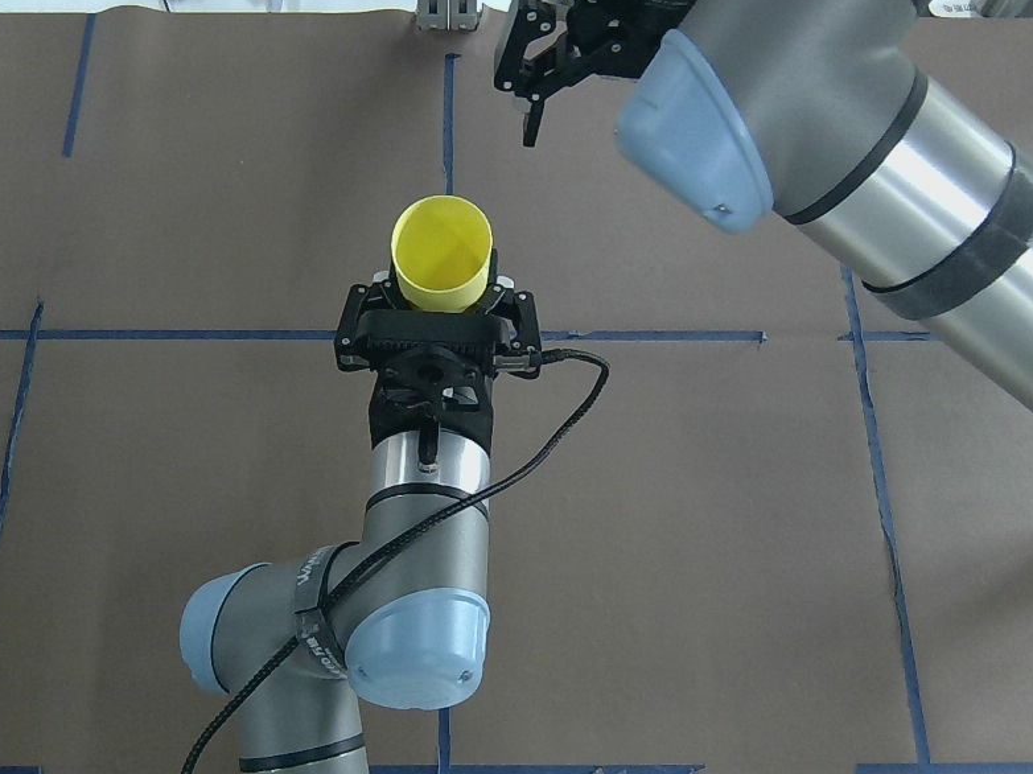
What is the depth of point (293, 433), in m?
0.862
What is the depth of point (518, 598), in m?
0.807
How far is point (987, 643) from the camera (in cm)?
79.6
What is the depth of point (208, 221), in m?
0.941
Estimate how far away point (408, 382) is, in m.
0.526
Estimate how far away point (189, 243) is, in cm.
93.3
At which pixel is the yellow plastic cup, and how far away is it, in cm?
(441, 246), 63.2 cm
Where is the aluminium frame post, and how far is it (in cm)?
(447, 0), 99.2 cm
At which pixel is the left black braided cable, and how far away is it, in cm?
(197, 732), 76.4 cm
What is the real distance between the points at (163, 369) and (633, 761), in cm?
55.7
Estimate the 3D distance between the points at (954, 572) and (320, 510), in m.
0.567
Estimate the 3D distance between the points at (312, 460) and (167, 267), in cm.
25.9
